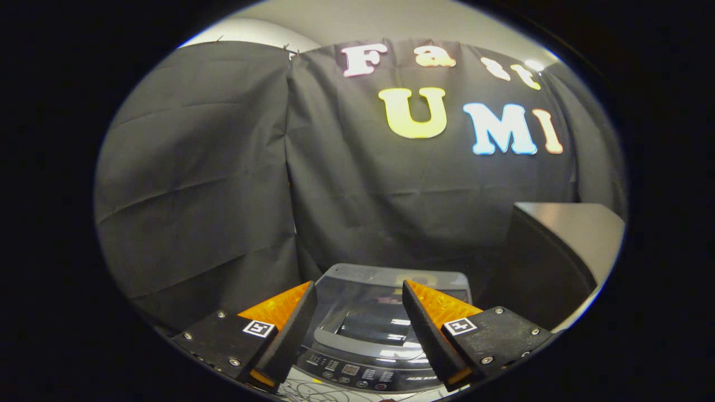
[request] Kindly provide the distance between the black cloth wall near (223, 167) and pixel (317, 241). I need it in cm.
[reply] roughly 56.6 centimetres
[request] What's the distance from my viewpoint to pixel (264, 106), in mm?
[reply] roughly 639 millimetres
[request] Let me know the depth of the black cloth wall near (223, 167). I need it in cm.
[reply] roughly 52.6 centimetres
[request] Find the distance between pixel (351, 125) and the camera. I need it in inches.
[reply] roughly 29.4 inches
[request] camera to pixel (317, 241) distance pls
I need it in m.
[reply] roughly 0.841 metres
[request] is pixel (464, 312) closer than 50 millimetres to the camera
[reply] no
